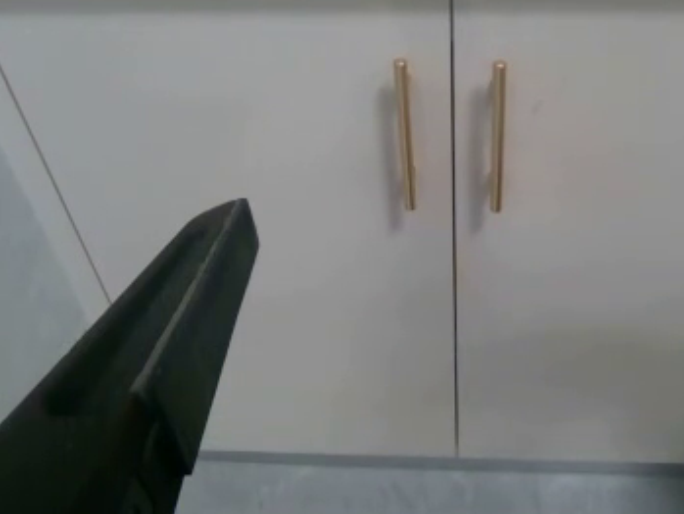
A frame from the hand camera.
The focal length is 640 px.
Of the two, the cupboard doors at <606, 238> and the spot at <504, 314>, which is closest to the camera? The cupboard doors at <606, 238>
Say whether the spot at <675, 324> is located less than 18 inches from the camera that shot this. No
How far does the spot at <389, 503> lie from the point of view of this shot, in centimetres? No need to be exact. Roughly 94 centimetres
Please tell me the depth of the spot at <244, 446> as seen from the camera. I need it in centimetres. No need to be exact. Roughly 88 centimetres
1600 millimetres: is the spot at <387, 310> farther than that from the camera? No
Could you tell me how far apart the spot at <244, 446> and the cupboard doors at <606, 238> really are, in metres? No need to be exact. Roughly 0.55 metres
